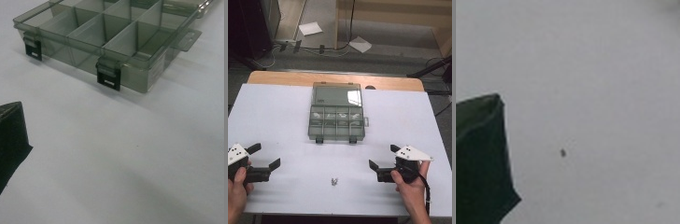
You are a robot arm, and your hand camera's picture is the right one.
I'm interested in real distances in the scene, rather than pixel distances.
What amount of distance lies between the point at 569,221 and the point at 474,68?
8.9 cm

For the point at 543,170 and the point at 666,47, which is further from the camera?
the point at 666,47

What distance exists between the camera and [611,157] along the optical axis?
18.0 centimetres

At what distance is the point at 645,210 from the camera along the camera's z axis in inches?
6.40

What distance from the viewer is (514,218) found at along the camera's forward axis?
0.162 m

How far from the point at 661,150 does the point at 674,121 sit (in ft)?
0.062

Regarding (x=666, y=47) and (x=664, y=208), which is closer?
(x=664, y=208)

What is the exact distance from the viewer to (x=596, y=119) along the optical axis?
196mm

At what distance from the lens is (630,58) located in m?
0.226

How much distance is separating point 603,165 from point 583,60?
65mm

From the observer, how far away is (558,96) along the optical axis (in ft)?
0.674

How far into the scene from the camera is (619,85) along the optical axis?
8.31 inches

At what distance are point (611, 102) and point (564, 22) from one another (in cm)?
6.4

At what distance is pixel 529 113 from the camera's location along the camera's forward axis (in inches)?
7.81

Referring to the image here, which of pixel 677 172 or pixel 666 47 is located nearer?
pixel 677 172

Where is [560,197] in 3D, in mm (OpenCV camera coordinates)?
(-2, 30, 168)

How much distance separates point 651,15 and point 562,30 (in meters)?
0.051

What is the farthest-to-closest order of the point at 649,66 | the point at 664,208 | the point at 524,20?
the point at 524,20 > the point at 649,66 > the point at 664,208

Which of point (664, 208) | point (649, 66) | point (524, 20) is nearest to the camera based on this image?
point (664, 208)

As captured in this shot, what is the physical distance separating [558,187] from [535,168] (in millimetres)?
12

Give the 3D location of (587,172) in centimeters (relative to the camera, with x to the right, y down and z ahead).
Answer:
(0.8, 2.3, 17.6)

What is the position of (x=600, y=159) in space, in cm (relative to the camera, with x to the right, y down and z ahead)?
(1.3, 1.8, 18.0)

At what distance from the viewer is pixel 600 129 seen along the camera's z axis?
19.1 centimetres
